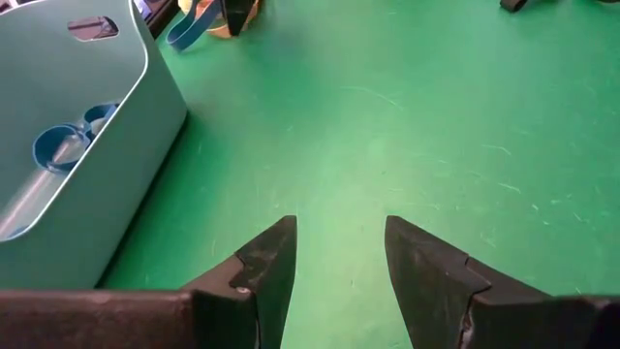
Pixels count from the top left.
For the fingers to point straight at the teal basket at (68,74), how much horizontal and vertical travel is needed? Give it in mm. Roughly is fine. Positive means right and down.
(-279, -46)
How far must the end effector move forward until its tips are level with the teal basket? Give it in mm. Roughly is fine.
261
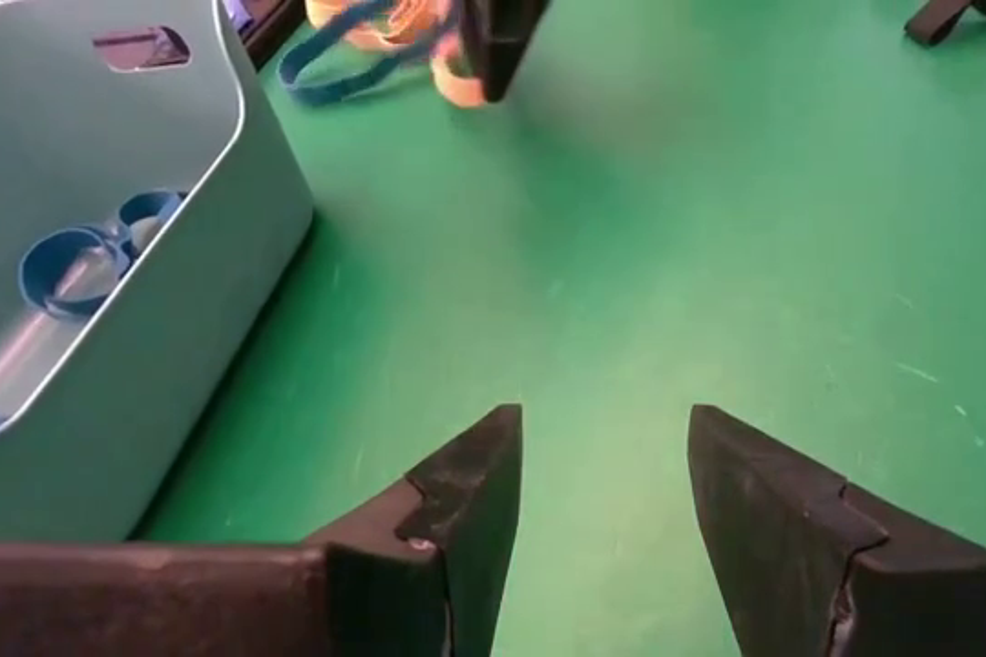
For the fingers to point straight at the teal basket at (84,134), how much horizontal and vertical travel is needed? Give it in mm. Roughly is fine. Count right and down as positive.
(-282, -49)
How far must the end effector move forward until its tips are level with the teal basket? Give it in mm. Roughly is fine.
261
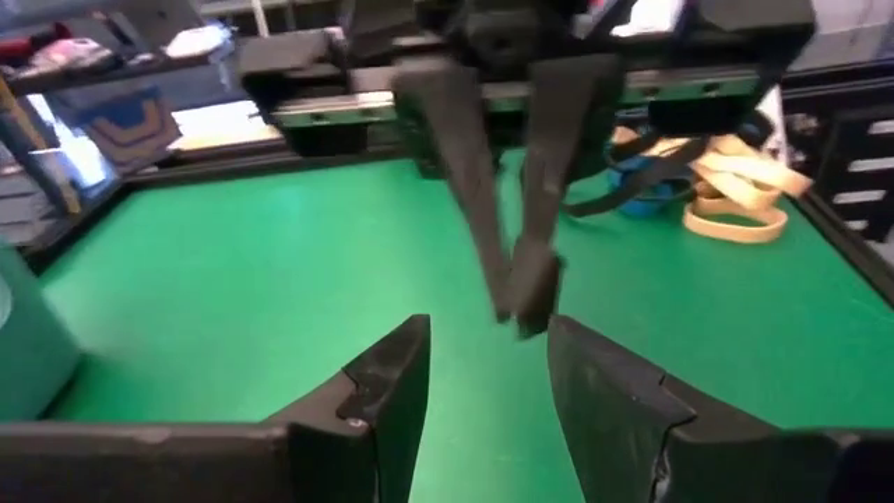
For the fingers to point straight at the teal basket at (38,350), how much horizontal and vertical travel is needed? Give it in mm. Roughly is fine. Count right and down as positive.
(-289, 107)
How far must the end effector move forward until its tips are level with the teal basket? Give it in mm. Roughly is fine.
165
